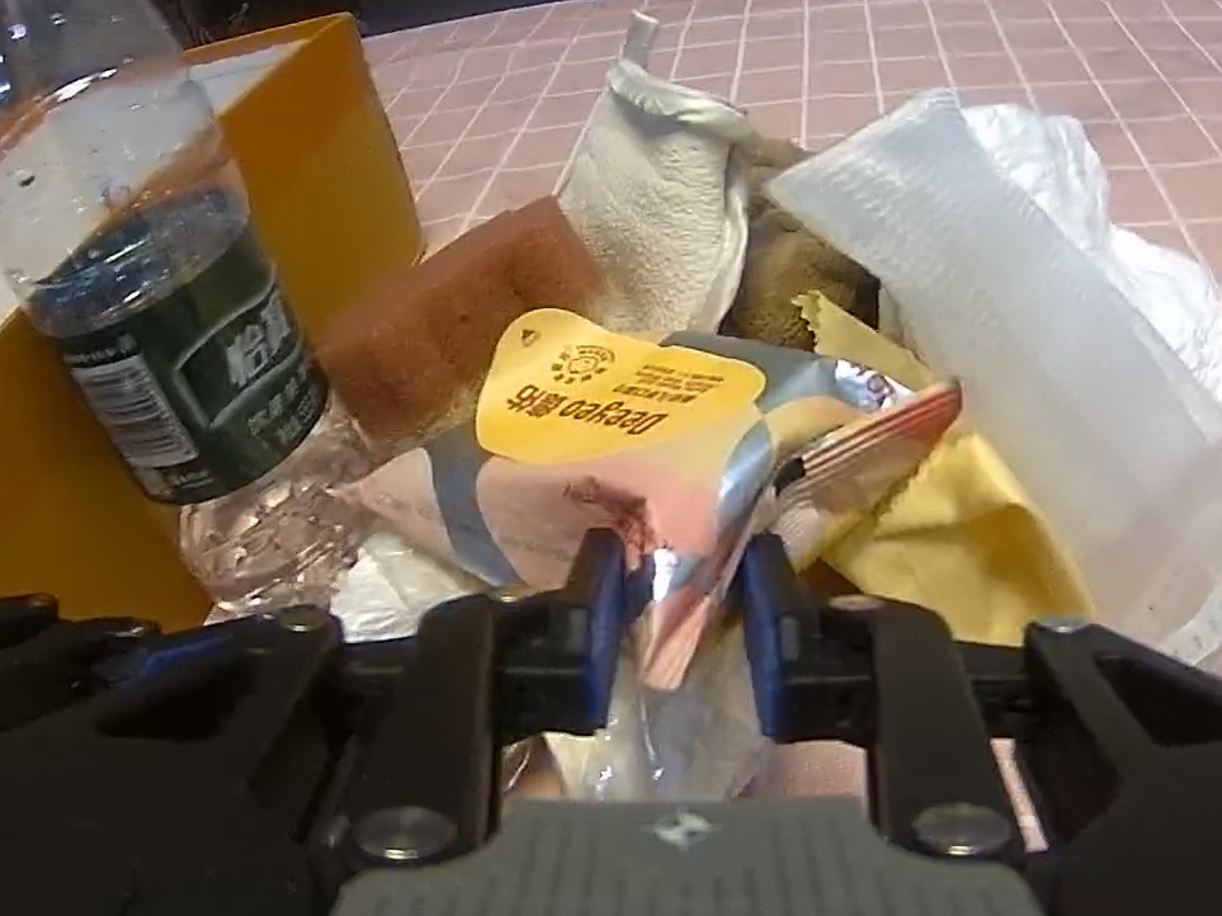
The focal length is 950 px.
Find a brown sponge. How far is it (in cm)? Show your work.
Pixel: (461, 301)
Edge pixels: (340, 402), (582, 244)
Size in the image = √((582 - 340)² + (402 - 244)²) = 289 px
Actual size ≈ 7.4 cm
Depth = focal length · actual size / size in the image = 950 · 7.4 / 289 = 24.3 cm
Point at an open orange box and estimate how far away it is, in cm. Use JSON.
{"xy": [4, 440], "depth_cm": 17.4}
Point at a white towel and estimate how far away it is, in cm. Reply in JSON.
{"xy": [664, 199], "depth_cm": 24.9}
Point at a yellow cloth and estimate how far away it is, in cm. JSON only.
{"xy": [943, 529], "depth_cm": 18.0}
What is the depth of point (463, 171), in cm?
43.4
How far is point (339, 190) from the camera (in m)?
0.32
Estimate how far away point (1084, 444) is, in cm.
19.6
